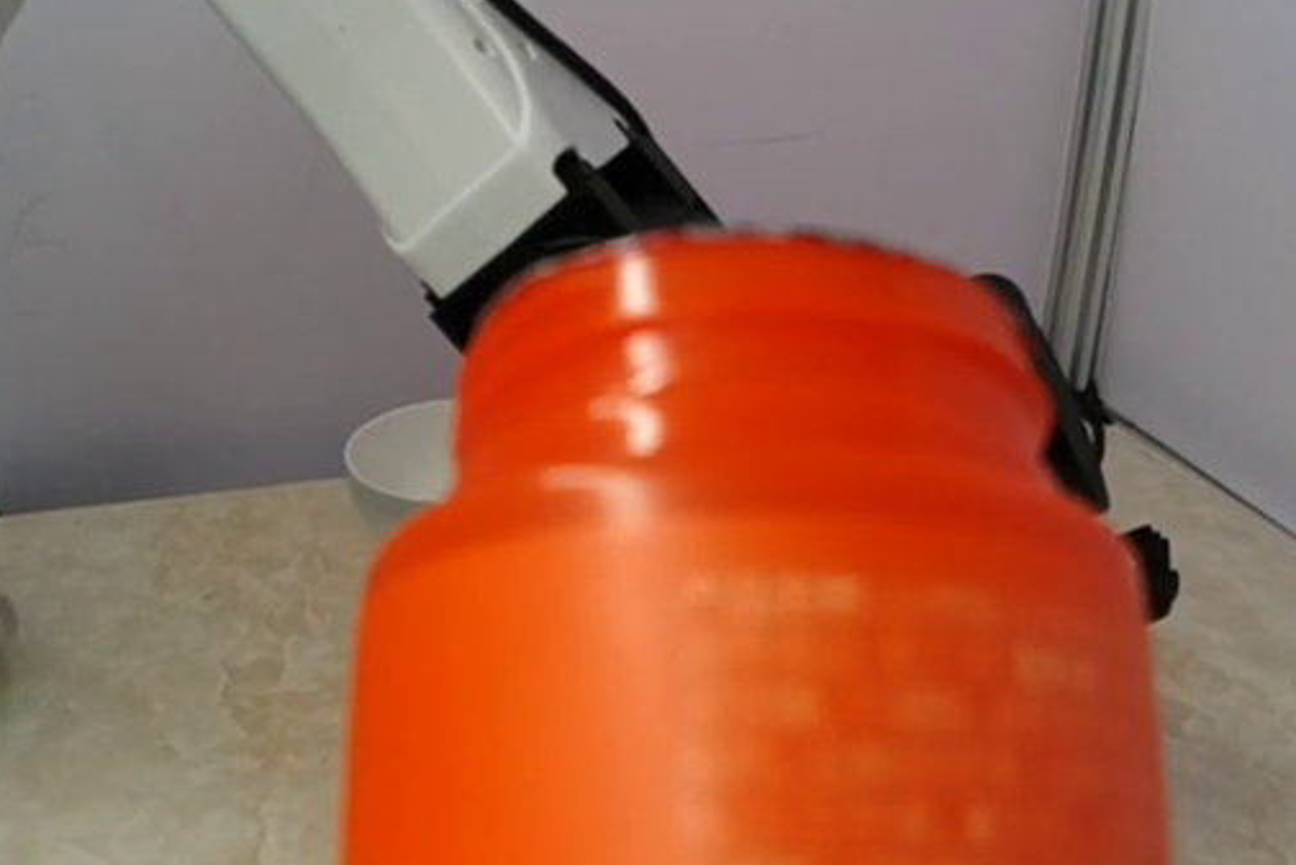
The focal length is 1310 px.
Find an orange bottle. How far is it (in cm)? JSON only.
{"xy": [758, 694], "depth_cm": 5.8}
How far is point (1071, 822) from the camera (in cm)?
6.0
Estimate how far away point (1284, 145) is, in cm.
76.6
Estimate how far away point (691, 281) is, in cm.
7.3
